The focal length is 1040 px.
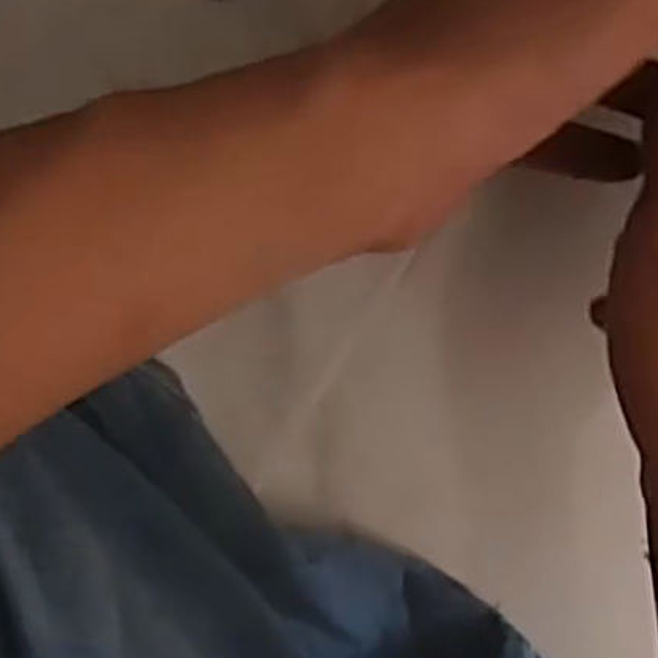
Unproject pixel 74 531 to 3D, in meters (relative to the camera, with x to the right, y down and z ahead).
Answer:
(-0.071, 0.056, 0.282)

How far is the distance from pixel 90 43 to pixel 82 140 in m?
0.160

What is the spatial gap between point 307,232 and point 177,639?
0.134 meters

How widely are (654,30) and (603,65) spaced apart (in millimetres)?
14

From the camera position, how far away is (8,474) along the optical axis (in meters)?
0.272

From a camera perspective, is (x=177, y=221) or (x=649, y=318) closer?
(x=177, y=221)

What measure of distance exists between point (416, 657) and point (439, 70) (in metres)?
0.216

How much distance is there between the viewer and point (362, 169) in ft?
0.816

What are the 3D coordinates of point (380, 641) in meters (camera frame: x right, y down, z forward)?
(0.019, 0.114, 0.380)

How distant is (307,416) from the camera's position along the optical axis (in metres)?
0.385

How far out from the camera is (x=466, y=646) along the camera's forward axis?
37.4 centimetres

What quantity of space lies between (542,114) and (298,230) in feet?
0.216

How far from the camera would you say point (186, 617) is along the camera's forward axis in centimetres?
31.0

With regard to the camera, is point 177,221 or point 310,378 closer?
point 177,221

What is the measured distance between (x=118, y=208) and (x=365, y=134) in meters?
0.062

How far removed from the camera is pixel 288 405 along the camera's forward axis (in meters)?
0.375

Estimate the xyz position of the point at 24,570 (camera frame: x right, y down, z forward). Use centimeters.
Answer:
(-7.9, 6.3, 26.0)

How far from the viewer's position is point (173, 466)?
0.343 meters

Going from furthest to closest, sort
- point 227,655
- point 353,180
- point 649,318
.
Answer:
1. point 227,655
2. point 649,318
3. point 353,180

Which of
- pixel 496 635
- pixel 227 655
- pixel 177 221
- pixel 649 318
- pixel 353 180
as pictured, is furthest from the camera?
pixel 496 635

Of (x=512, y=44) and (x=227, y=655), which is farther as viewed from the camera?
(x=227, y=655)

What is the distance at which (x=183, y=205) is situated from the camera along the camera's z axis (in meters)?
0.224

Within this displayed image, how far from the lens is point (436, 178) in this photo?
0.263m
